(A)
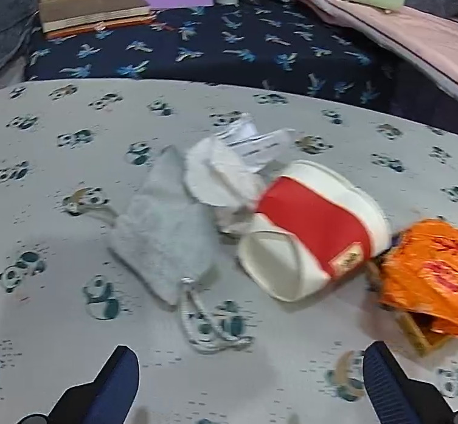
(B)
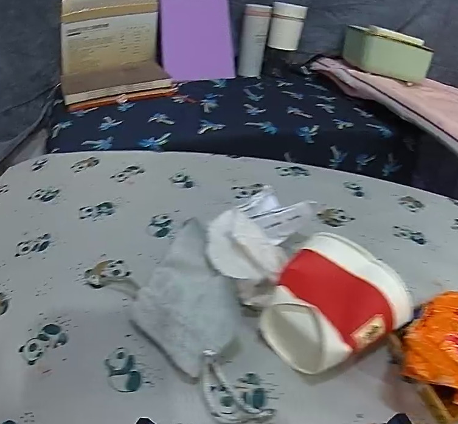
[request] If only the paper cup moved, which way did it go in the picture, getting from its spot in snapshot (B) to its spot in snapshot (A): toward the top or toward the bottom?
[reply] toward the top
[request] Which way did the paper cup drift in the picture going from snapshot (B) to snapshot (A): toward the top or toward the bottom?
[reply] toward the top
